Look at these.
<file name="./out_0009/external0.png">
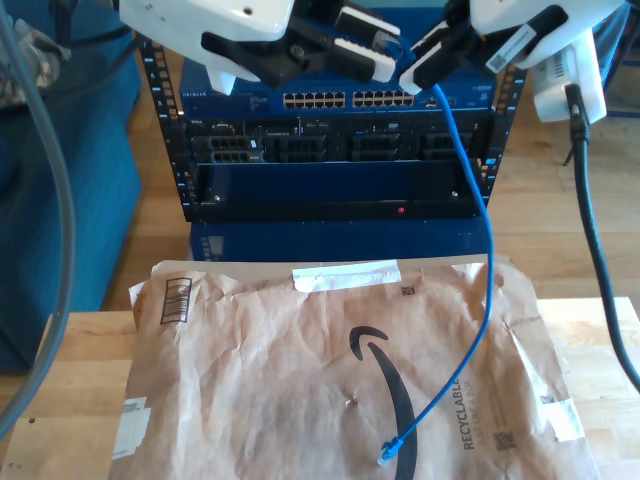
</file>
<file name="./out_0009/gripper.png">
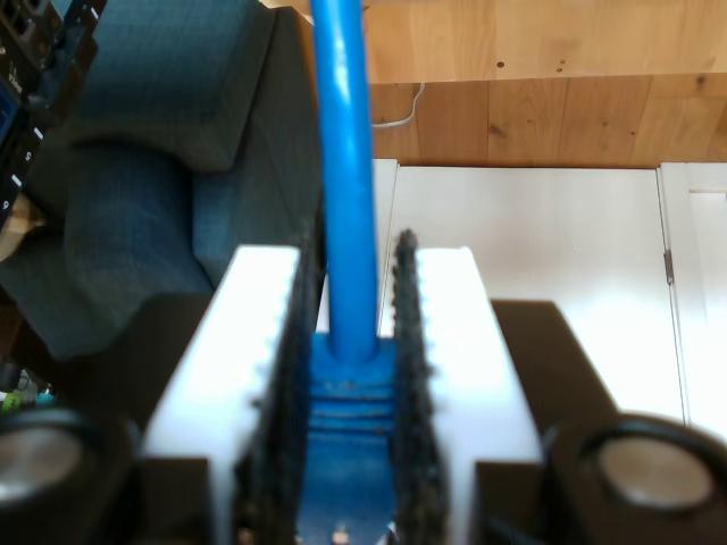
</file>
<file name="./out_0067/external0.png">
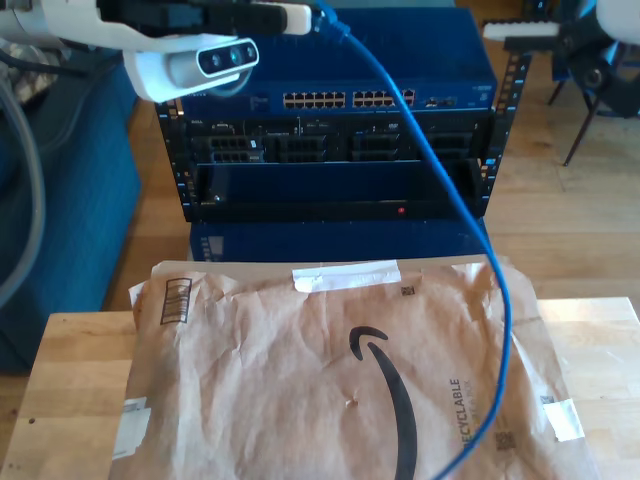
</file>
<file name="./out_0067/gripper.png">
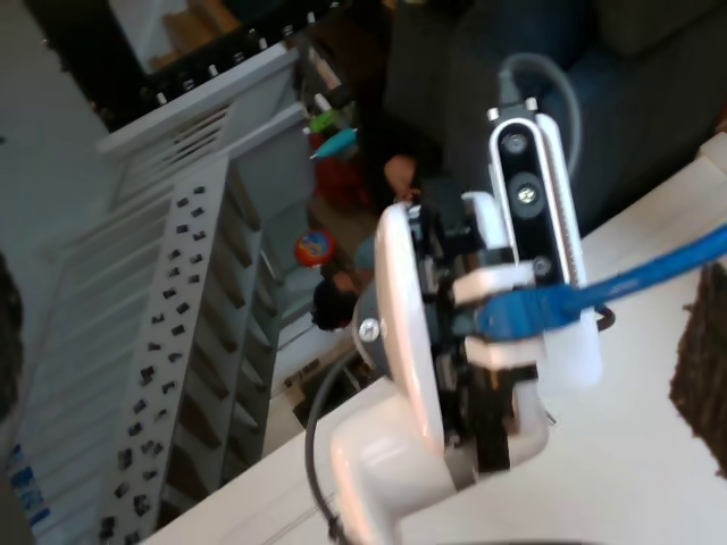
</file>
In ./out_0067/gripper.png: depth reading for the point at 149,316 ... 3.27 m.
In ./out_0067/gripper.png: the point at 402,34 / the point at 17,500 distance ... 2.49 m.
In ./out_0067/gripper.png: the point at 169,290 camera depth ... 3.34 m.
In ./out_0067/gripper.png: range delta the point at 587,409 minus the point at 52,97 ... -2.11 m.
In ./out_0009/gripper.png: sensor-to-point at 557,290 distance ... 1.80 m.
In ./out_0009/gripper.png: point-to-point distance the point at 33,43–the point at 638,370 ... 1.51 m.
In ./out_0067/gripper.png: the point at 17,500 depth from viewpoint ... 2.92 m.
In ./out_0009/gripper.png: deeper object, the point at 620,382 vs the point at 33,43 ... The point at 620,382.
